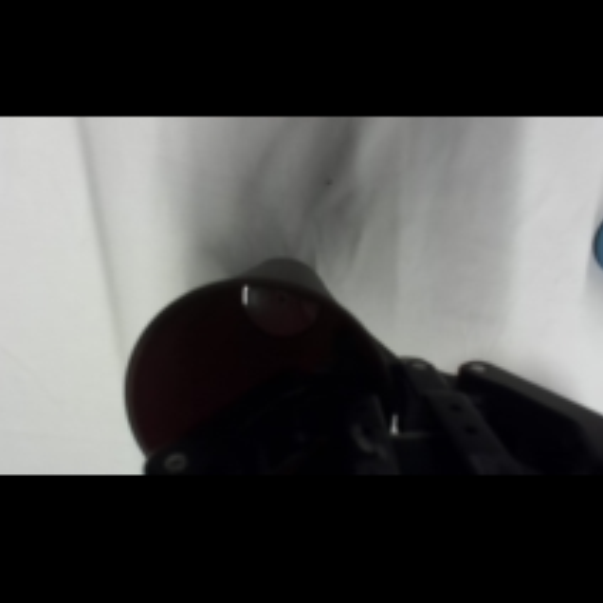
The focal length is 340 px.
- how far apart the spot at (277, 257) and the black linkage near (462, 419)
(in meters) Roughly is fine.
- ~0.19 m.
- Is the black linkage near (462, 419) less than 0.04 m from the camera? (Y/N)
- N.
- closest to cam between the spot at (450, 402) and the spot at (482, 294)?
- The spot at (450, 402).
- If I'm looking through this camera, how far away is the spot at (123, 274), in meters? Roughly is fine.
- ~0.25 m.
